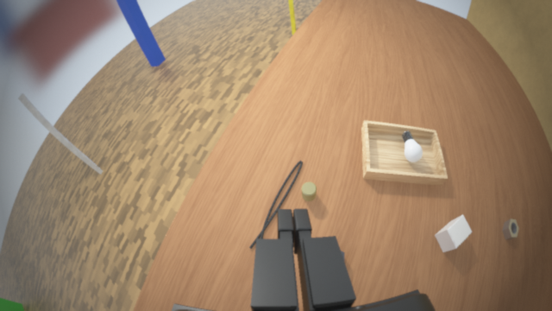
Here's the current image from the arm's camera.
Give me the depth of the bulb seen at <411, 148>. Approximately 253 millimetres.
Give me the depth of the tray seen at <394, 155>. Approximately 281 millimetres.
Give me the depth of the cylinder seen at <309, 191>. Approximately 251 millimetres.
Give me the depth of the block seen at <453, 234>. Approximately 174 millimetres.
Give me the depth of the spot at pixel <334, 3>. Approximately 702 millimetres.
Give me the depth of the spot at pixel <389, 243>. Approximately 218 millimetres.
